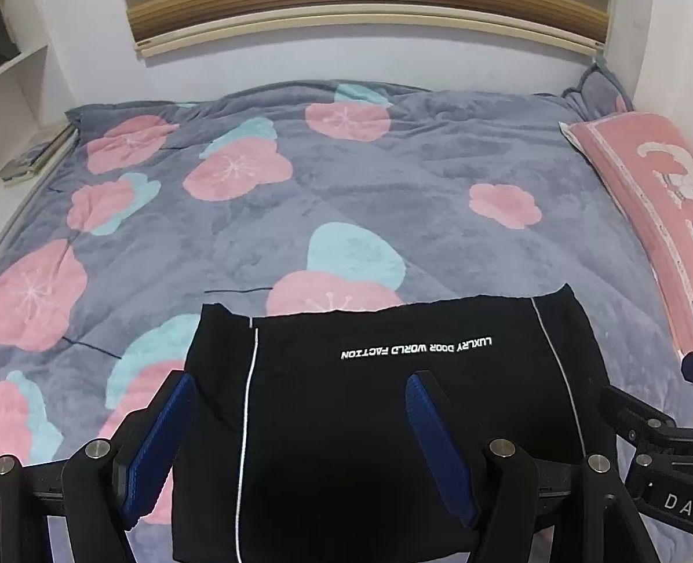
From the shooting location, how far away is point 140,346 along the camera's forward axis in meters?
0.479

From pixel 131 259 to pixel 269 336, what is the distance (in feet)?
1.083

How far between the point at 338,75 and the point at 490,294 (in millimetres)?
750

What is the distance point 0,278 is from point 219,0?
2.918ft

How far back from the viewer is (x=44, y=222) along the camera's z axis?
647 mm

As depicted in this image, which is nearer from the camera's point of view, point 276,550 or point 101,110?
point 276,550

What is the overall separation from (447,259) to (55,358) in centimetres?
68.4

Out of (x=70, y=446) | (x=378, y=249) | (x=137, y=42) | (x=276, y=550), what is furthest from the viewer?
(x=137, y=42)

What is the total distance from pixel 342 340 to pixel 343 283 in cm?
10.3

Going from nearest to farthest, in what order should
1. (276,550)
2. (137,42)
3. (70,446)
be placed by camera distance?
1. (276,550)
2. (70,446)
3. (137,42)

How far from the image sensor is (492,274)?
55.5 cm

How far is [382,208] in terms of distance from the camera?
652mm

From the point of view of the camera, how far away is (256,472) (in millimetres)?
362

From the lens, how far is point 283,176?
2.347ft

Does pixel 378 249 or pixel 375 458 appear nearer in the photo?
pixel 375 458

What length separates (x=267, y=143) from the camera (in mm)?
781

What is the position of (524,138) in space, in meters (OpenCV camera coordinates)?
(0.473, -0.365, 0.804)

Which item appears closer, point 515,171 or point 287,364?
point 287,364

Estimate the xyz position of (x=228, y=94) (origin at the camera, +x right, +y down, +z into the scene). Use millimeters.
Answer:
(-340, -561, 924)

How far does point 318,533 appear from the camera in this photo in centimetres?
31.8

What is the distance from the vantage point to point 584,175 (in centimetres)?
73.2

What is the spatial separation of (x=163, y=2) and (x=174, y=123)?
0.377 meters

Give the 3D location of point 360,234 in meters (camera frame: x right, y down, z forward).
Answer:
(0.024, -0.080, 0.610)
